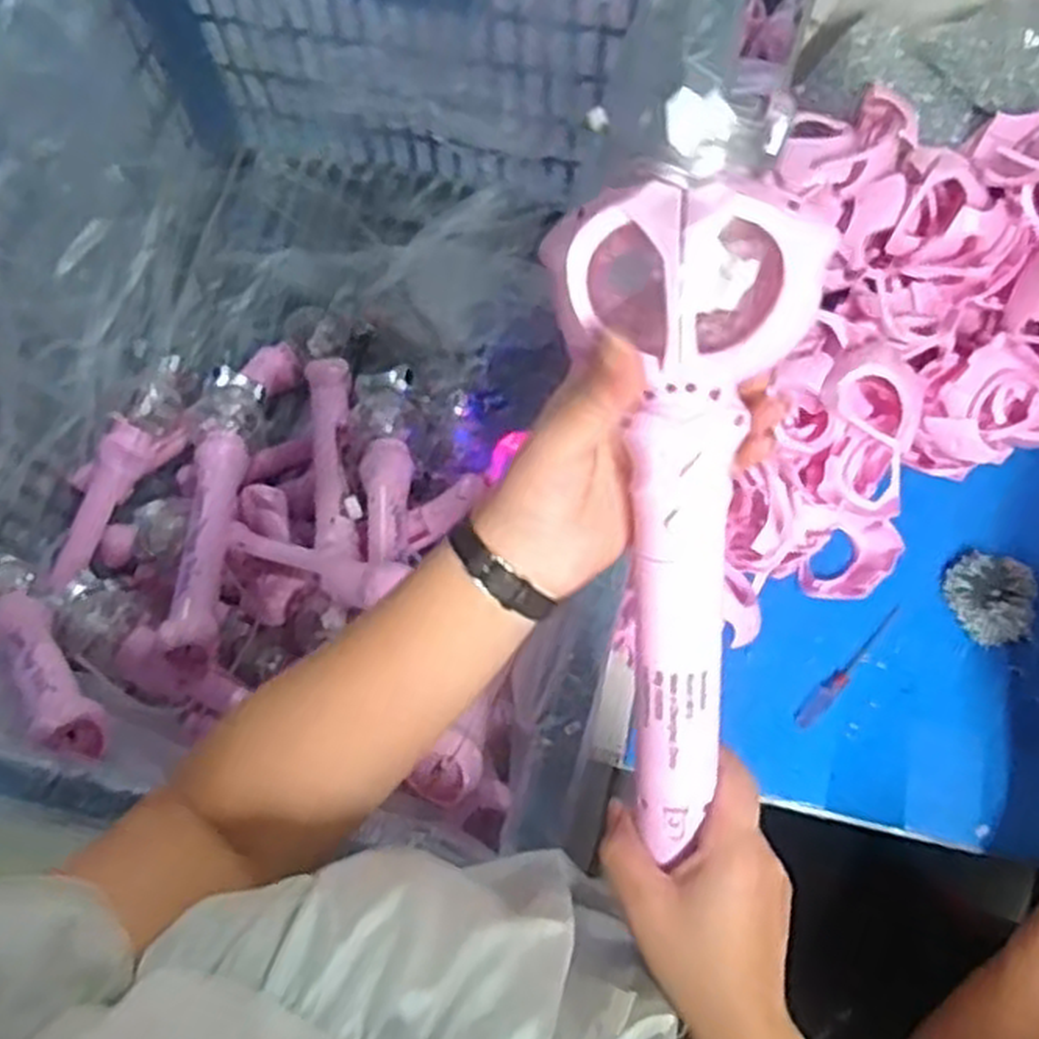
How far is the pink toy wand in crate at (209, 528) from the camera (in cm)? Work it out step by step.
Endpoints: (236, 372), (182, 652)
Actual size ≈ 27.9 cm
Apparent size = sqrt((236 - 182)^2 + (652 - 372)^2) = 285 px
Focal length ≈ 920 px
Distance from the camera = focal length * actual size / apparent size = 920 * 27.9 / 285 = 90.1 cm
